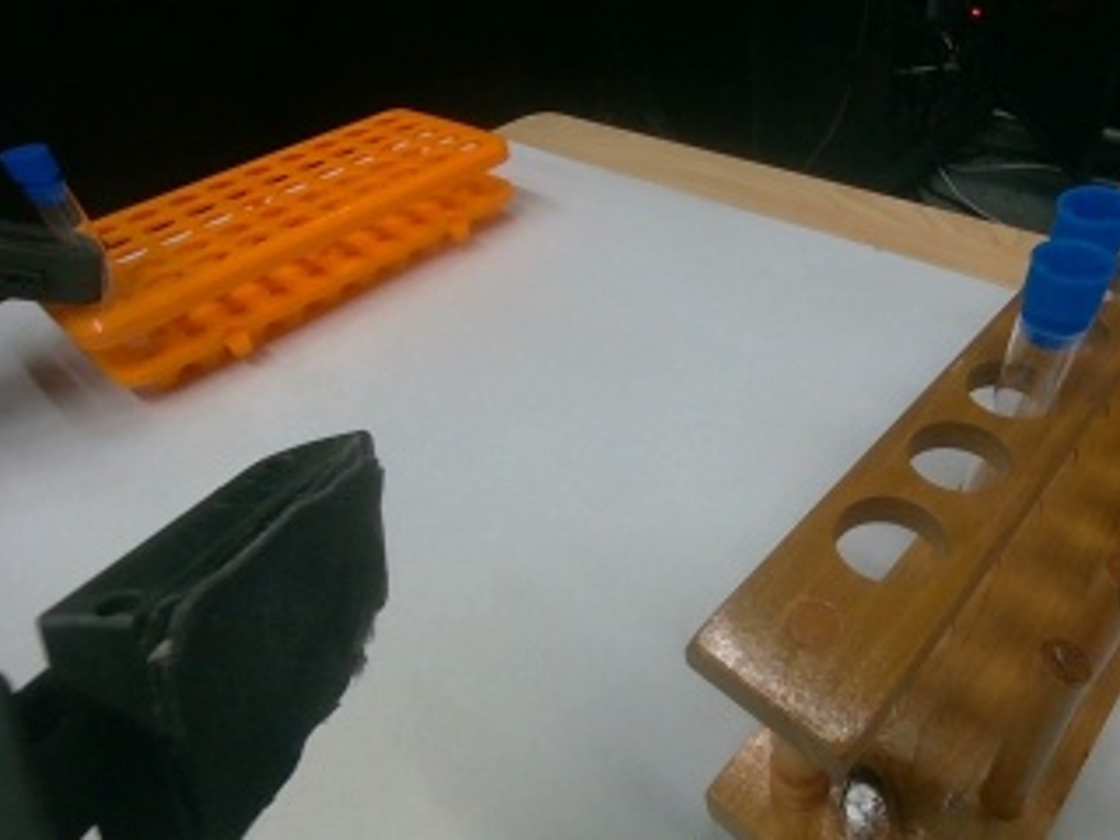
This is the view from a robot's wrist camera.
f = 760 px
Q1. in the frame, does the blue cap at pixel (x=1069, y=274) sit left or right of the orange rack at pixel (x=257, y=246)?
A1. Right.

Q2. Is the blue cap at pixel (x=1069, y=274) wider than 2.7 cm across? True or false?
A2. False.

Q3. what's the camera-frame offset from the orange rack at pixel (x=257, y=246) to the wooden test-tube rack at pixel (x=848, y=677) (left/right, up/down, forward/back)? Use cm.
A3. Right: 23 cm; down: 13 cm; back: 24 cm.

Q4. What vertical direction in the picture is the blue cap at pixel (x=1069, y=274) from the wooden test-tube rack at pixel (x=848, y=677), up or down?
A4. Up.

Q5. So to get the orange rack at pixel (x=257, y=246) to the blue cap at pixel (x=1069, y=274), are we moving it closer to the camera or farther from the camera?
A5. Closer.

